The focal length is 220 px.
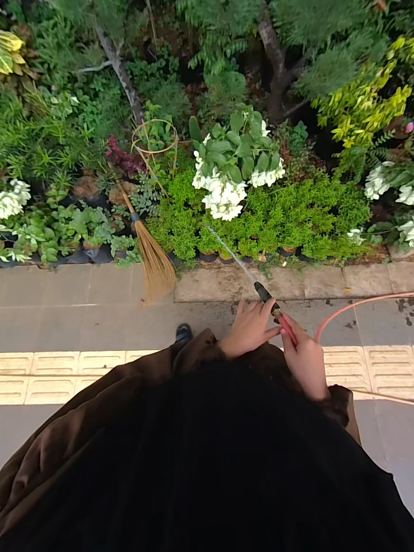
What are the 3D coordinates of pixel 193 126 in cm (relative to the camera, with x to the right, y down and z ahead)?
(-9.1, -100.6, 145.6)

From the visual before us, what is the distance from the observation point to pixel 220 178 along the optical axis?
1.045 m

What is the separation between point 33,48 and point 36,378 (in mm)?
2148

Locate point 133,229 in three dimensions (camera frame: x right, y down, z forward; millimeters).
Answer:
(-531, -338, 1553)

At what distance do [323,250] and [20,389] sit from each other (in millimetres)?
2163

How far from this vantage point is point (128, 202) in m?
1.503

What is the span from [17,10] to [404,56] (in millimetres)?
2595

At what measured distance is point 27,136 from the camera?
110.0 centimetres

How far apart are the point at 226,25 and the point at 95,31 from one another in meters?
0.792

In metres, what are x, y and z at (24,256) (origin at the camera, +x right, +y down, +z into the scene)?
(-1.169, -0.127, 1.387)

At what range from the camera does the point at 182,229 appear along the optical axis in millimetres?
1431

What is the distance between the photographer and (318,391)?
36.8cm

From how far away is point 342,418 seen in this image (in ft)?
1.083

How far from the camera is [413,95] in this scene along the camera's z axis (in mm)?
1404

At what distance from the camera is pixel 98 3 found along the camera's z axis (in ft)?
3.014

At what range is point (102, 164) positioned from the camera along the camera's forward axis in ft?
4.375

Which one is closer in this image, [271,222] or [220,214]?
[220,214]

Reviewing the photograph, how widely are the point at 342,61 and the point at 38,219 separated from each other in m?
1.729

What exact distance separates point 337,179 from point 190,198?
1052 mm

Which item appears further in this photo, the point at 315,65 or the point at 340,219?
the point at 340,219

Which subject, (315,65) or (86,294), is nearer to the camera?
(315,65)
